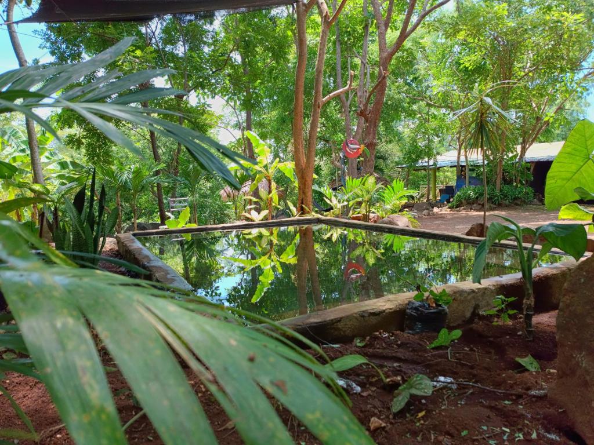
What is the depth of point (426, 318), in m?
2.062
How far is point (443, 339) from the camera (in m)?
1.808
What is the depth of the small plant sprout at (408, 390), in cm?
135.0
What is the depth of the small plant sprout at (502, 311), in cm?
217.2
